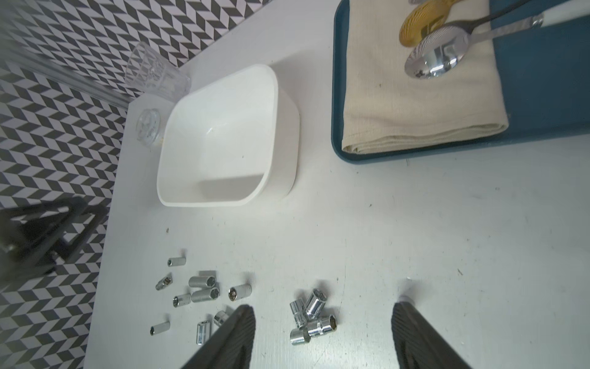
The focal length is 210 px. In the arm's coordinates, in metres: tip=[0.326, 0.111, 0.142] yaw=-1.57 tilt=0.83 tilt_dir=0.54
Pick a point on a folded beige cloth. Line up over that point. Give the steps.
Folded beige cloth: pixel (415, 96)
Spot straight below the gripper: (373, 273)
Offset right in the picture ≈ 0.053 m
Offset up in the picture ≈ 0.153 m
Picture right, in the arm's axes = (cos(yaw), sin(yaw)) = (cos(-1.57), sin(-1.57)) = (0.001, -1.000)
Picture up, in the arm's axes = (-sin(yaw), cos(yaw)) = (1.000, 0.001)
Move = offset right × picture right + offset up × picture up = 0.053 × (0.001, -1.000) + 0.153 × (1.000, 0.001) = (0.153, -0.053) m
Goal = tip + move = (0.326, 0.111) + (0.153, -0.053) = (0.479, 0.058) m
Length of the move = √(0.153² + (-0.053)²) = 0.162 m
Lined up to begin with (within 0.02 m)? 0.162 ≥ 0.02, so no
